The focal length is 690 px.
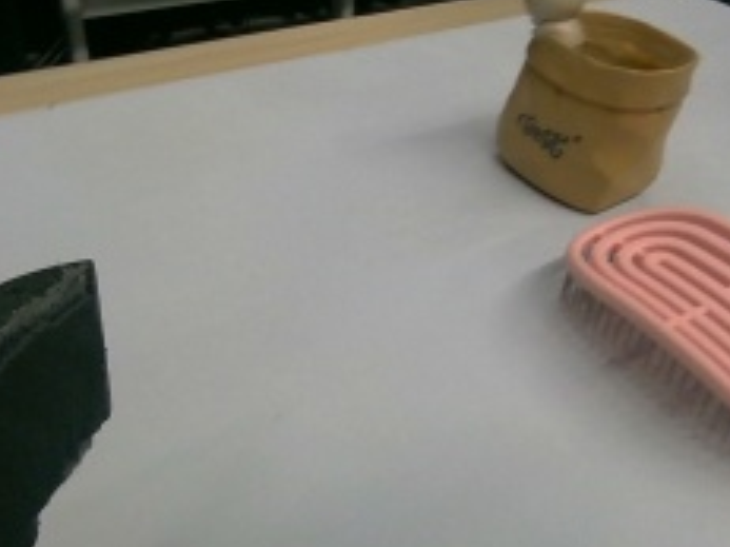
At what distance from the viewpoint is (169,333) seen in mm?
262

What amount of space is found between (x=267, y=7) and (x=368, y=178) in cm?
196.4

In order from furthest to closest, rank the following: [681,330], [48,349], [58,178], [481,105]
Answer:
[481,105], [58,178], [681,330], [48,349]

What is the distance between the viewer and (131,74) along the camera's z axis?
0.478m

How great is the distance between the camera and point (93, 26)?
1653 mm

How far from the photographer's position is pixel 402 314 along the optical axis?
0.279 metres

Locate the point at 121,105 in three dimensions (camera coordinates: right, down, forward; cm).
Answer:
(-14.0, -9.7, 39.4)

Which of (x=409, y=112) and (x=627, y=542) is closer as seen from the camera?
(x=627, y=542)

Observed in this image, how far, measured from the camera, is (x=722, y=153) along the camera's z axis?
409mm

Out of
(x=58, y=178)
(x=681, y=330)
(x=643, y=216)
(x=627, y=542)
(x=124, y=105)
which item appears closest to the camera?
(x=627, y=542)

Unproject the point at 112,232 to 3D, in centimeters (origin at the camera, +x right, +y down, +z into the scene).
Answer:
(-11.2, -1.8, 30.5)

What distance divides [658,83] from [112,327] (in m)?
0.251

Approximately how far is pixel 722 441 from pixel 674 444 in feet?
0.061

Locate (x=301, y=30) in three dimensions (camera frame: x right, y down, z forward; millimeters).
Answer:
(-53, -203, 564)

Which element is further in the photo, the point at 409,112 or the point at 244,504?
the point at 409,112

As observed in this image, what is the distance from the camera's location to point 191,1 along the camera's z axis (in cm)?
171.6

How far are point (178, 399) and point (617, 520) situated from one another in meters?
0.148

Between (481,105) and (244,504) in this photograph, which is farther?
(481,105)

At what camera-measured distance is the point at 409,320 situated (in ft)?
0.906

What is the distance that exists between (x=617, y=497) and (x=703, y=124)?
12.11 inches

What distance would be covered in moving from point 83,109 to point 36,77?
0.104 metres

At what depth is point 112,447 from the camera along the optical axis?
222mm

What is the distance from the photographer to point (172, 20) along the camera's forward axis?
6.437 feet
